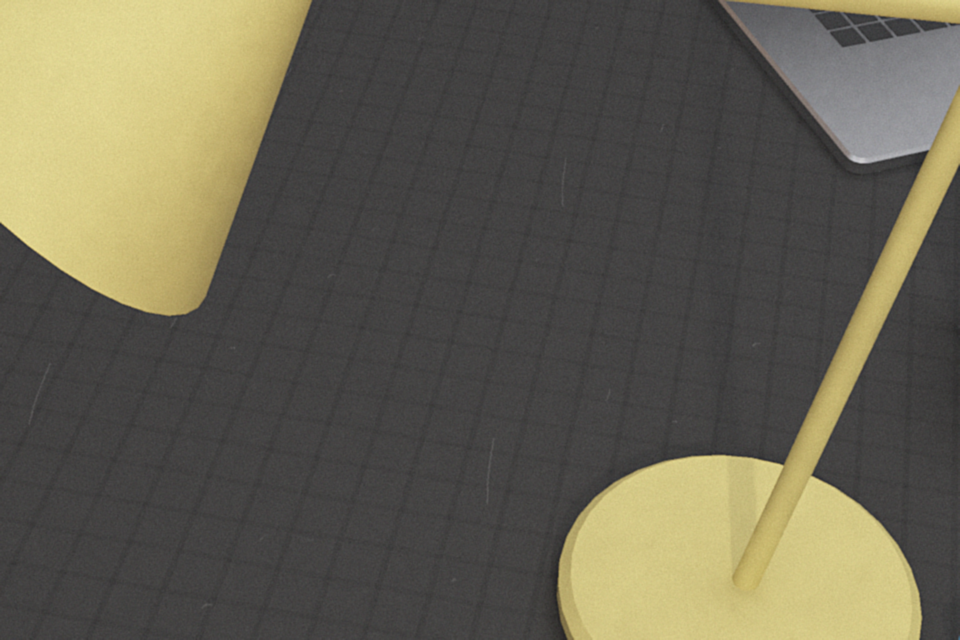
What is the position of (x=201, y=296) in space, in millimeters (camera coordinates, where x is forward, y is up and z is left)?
(545, 7, 81)

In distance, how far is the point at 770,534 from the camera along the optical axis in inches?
31.25

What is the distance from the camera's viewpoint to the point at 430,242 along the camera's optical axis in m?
1.00

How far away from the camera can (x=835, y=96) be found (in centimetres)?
109.4

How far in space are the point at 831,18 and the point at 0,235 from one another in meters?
0.51

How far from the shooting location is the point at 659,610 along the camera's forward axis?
2.642ft

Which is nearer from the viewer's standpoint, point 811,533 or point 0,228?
point 811,533

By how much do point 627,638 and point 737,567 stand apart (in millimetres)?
60

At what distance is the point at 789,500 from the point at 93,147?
389mm

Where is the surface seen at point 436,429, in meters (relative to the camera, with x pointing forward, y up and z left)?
(0.902, -0.053, 0.021)

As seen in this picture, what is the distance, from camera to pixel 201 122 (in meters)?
0.50

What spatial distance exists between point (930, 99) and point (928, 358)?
8.21 inches

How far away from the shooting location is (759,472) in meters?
0.87

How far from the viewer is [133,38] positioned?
491 mm

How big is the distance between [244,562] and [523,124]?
353 millimetres

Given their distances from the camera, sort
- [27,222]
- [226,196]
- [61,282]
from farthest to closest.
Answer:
[61,282] → [226,196] → [27,222]

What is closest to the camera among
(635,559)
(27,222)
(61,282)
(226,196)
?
(27,222)

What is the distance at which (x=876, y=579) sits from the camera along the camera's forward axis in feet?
2.70

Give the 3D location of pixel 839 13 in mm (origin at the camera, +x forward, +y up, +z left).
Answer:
(1156, 188, -221)

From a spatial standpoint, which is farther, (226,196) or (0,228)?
(0,228)

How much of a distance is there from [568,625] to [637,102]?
0.40 metres

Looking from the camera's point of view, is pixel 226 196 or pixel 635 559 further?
pixel 635 559

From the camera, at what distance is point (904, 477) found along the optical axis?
0.89 metres
